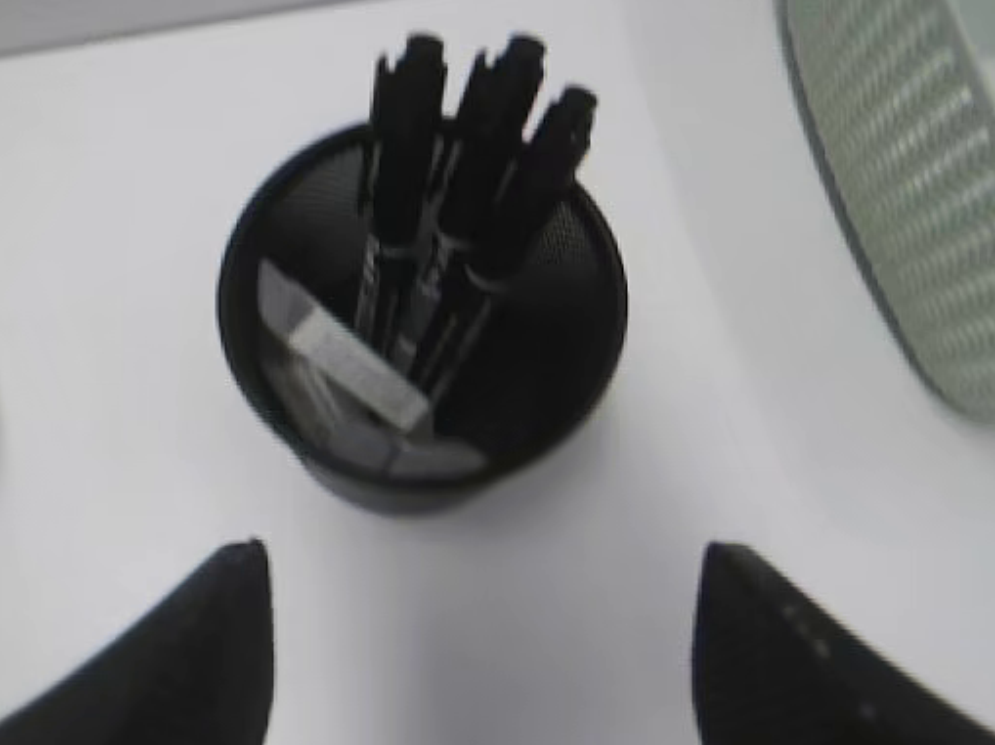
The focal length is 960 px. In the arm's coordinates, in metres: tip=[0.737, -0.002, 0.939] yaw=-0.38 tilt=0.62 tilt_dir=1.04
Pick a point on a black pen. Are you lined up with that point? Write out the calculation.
Black pen: at (405, 120)
Where the gripper would land if it went straight down: (410, 601)
Gap right in the picture ≈ -0.009 m
Gap up in the picture ≈ 0.085 m
Picture right, in the arm's axes = (cos(yaw), sin(yaw)) = (cos(-0.38), sin(-0.38)) = (0.929, -0.371)
Picture up, in the arm's axes = (-sin(yaw), cos(yaw)) = (0.371, 0.929)
Move = gap right · picture right + gap up · picture up = -0.009 · (0.929, -0.371) + 0.085 · (0.371, 0.929) = (0.023, 0.082) m
New position = tip + move = (0.737, -0.002) + (0.023, 0.082) = (0.760, 0.080) m
Length of the move = √(0.023² + 0.082²) = 0.085 m
Lined up (within 0.02 m)? 0.085 ≥ 0.02, so no
